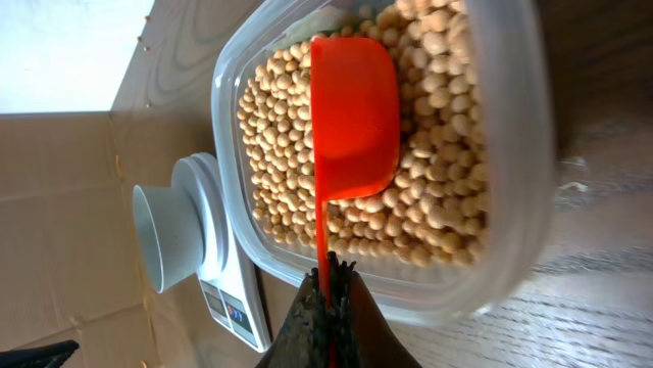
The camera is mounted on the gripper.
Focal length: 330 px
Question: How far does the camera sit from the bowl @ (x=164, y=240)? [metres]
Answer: 0.317m or so.

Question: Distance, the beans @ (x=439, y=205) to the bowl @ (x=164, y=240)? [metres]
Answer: 0.286m or so.

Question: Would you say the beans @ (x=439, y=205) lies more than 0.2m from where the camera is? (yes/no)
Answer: no

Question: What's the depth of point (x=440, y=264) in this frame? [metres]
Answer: It's 0.110m away.

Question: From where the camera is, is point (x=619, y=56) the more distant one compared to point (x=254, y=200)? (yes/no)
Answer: no

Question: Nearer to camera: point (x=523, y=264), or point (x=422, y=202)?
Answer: Point (x=523, y=264).

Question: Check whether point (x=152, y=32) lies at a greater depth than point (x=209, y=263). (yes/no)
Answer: yes

